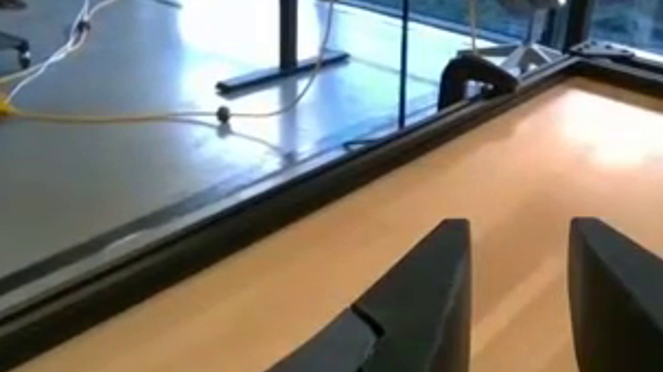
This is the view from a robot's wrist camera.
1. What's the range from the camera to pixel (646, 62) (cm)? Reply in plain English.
The estimated depth of pixel (646, 62) from the camera is 76.1 centimetres.
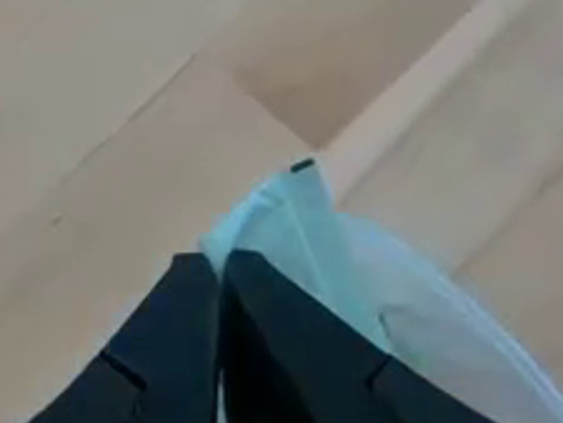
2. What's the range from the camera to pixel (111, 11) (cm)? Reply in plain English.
The estimated depth of pixel (111, 11) from the camera is 24.1 centimetres.
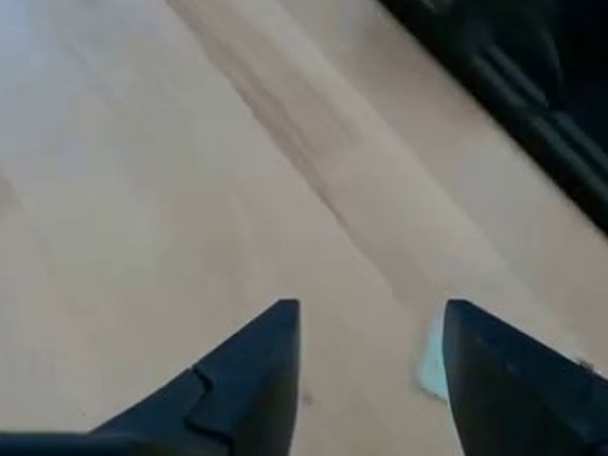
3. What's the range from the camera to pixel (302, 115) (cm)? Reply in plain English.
The estimated depth of pixel (302, 115) from the camera is 24.8 centimetres.
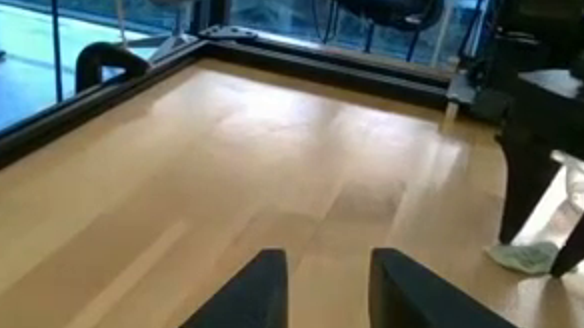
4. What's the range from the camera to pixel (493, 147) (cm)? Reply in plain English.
The estimated depth of pixel (493, 147) from the camera is 65.8 centimetres.
